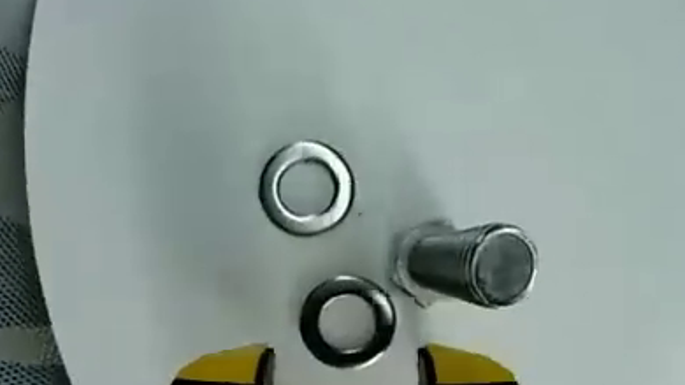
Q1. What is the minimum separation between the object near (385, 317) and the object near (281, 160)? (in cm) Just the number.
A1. 2

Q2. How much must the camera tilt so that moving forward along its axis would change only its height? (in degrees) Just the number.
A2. 9

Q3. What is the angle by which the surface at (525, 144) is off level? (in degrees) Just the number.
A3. 0

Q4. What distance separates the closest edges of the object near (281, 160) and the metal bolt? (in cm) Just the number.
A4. 2

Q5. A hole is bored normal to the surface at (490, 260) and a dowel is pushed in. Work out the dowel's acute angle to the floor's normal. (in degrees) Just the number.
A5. 11

